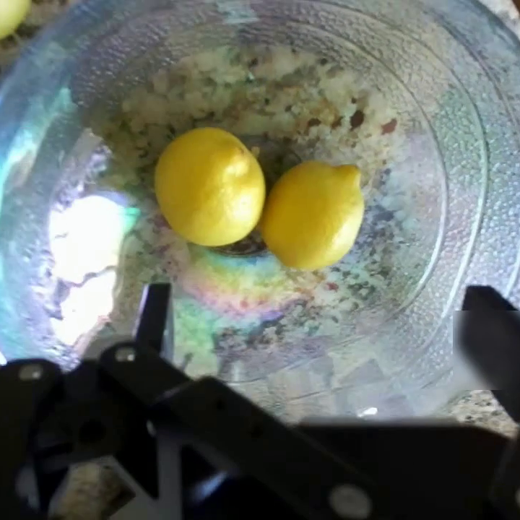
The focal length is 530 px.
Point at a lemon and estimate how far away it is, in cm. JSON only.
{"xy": [208, 170], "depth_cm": 27.5}
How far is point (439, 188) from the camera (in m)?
0.31
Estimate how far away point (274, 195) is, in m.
0.31
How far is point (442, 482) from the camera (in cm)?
8.3
